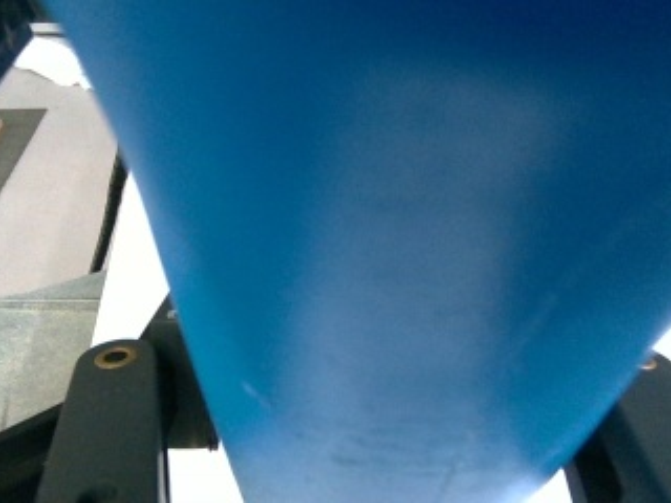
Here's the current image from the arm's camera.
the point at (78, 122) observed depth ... 1.316 metres.
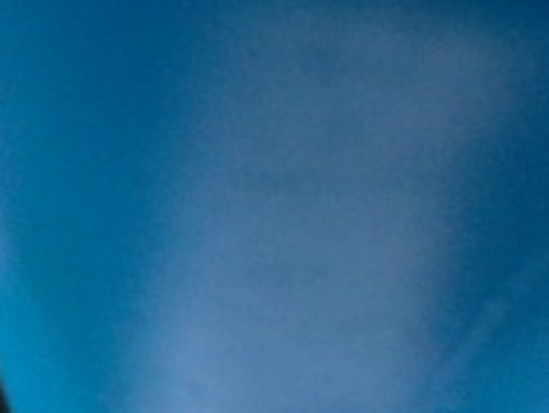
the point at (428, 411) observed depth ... 0.057 metres.
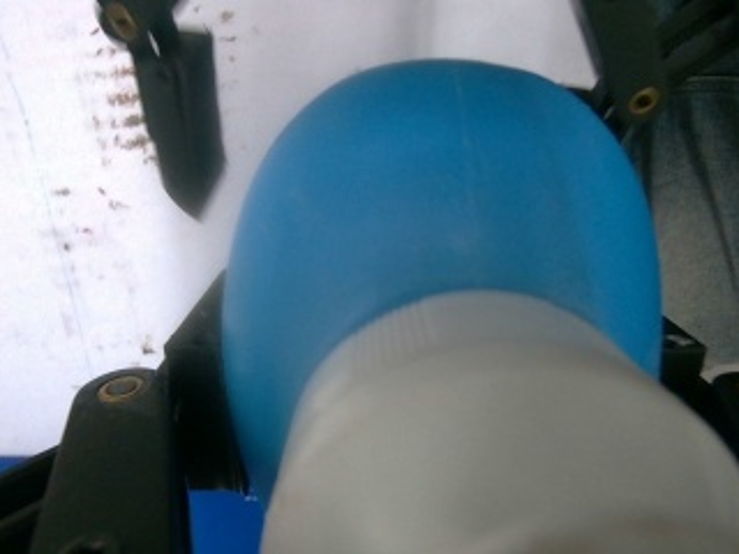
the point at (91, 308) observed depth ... 0.296 metres.
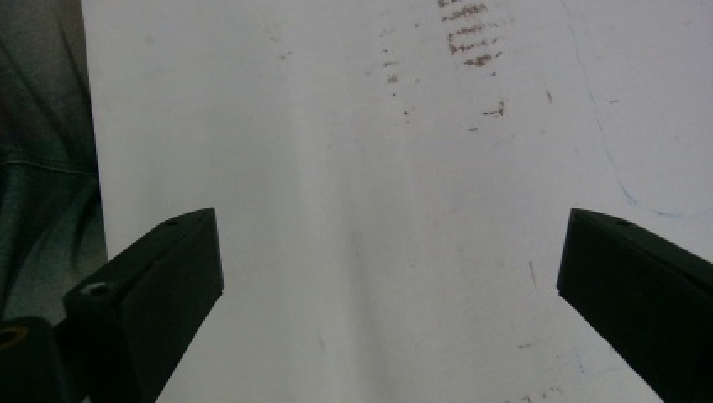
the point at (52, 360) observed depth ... 0.050 metres.
